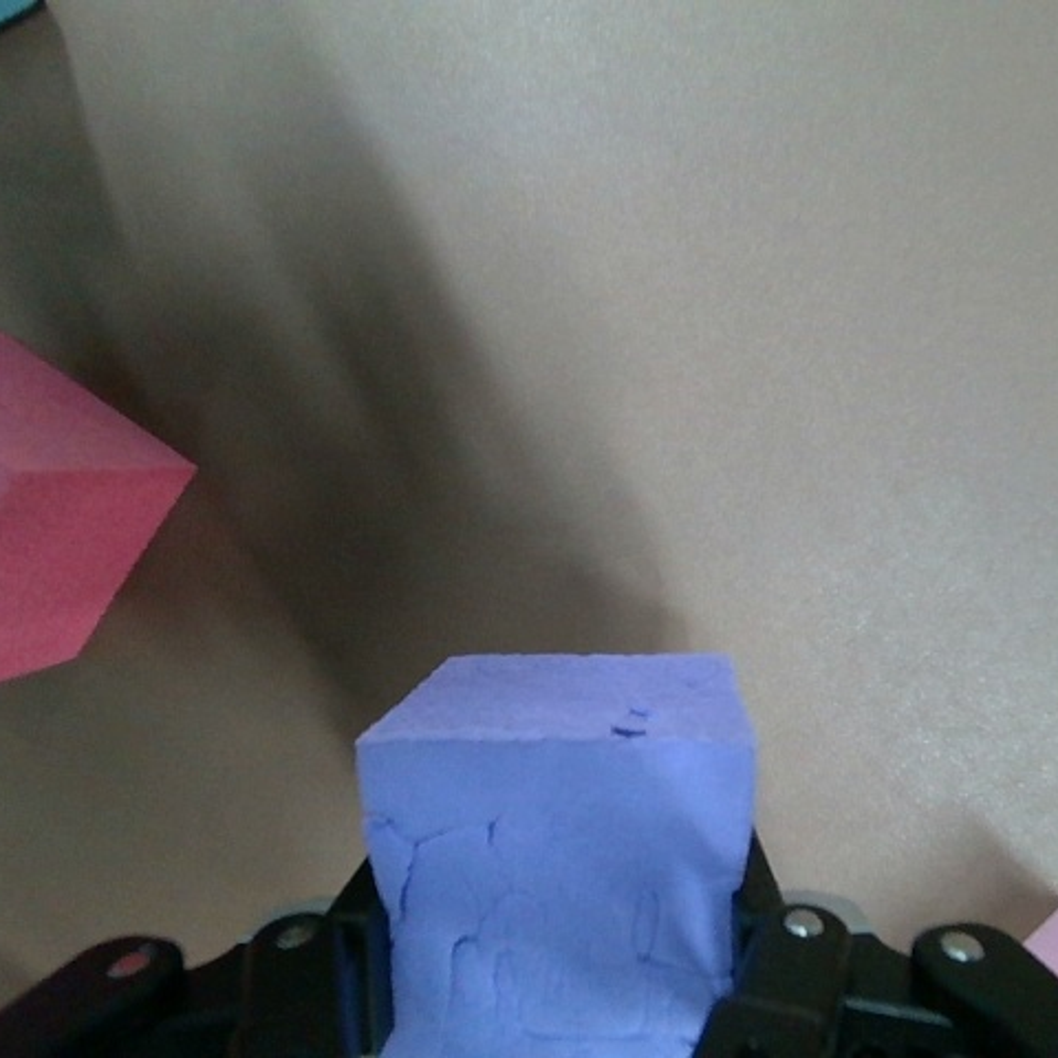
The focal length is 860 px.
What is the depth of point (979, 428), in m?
0.201
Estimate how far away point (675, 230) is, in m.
0.202
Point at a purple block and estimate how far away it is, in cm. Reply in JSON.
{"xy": [558, 799], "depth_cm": 12.0}
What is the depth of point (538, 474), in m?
0.206
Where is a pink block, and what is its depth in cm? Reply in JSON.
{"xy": [47, 494], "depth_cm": 16.3}
